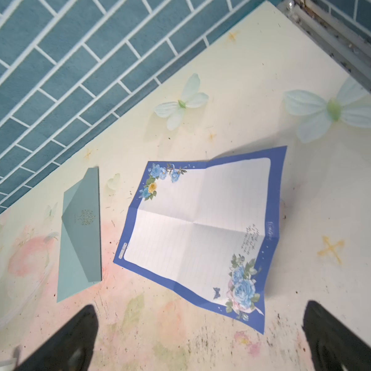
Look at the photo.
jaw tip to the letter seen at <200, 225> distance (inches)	7
